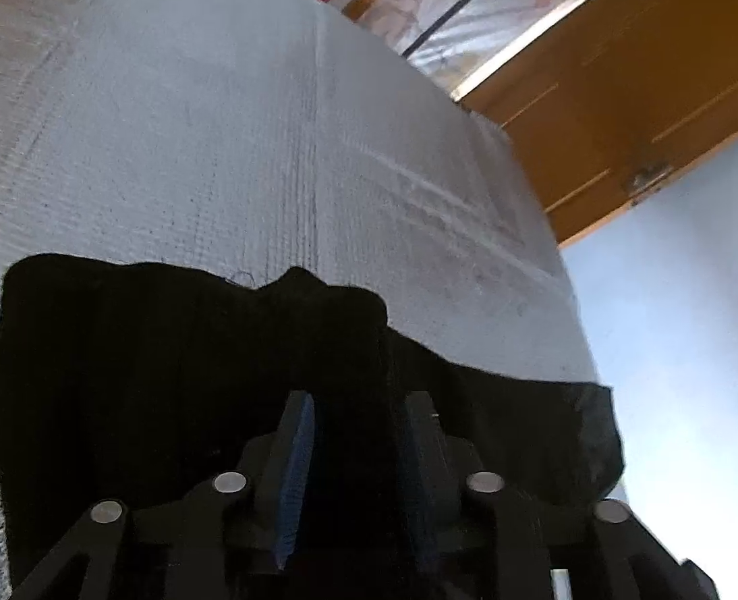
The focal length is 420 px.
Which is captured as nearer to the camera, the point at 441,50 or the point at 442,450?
the point at 442,450

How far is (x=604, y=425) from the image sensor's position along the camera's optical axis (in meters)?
0.44

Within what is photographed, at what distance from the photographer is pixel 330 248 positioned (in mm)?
268

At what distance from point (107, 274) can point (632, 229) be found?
156.4 centimetres

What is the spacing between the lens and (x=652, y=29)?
3.453ft

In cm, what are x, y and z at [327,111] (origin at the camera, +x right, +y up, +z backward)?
(-3.7, 16.9, -34.4)

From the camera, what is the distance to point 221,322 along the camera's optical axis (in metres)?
0.14

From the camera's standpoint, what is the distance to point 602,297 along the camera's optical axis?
4.356 feet

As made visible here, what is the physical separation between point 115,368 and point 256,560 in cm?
9.0

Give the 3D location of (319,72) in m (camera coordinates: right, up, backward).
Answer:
(-0.049, 0.228, -0.371)

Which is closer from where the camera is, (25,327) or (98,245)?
(25,327)

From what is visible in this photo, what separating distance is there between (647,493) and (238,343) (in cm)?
147.3

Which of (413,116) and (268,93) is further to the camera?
(413,116)

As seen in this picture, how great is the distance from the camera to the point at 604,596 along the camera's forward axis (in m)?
0.05

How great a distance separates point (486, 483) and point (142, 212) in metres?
0.20

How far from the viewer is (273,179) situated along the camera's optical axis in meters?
0.26

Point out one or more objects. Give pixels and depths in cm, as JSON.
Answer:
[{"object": "black garment", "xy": [177, 371], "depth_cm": 12.8}, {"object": "wooden door", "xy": [670, 88], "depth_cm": 98.4}]

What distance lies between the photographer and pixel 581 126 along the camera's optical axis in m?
1.28
